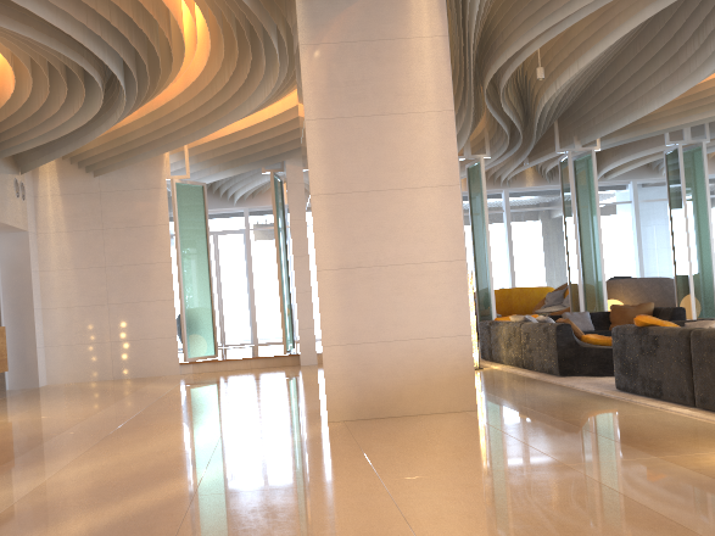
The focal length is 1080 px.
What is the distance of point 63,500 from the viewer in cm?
581

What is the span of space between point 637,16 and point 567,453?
6031 mm

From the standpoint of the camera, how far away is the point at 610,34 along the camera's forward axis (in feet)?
38.0

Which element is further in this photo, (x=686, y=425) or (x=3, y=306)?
(x=3, y=306)

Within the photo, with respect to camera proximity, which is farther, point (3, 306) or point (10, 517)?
point (3, 306)

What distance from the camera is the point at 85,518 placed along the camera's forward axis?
5202 millimetres

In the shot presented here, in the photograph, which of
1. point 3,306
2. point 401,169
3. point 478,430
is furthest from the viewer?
point 3,306

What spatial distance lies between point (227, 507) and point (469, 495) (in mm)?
1175

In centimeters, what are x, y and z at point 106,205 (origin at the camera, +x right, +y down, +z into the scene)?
(-434, -108, 1855)

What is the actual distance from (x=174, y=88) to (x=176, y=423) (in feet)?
20.0

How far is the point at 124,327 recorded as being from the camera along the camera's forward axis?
1848 cm

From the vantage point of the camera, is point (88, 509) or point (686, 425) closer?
point (88, 509)

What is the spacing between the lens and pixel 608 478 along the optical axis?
5.30 metres

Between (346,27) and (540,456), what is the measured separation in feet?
14.2

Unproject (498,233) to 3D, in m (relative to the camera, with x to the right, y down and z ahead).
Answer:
(3.45, -0.85, 26.56)

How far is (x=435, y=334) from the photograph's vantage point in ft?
29.3

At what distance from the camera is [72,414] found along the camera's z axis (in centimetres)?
1155

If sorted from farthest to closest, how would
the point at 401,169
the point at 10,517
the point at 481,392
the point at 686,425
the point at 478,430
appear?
the point at 481,392 > the point at 401,169 > the point at 478,430 > the point at 686,425 > the point at 10,517

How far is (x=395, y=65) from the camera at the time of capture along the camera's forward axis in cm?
902

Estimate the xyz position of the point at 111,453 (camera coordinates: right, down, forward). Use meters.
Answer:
(-1.79, 1.35, 7.76)

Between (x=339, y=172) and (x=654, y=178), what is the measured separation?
19.1 metres

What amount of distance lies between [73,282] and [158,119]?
13.6ft

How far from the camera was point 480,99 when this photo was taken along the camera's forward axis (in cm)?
1780
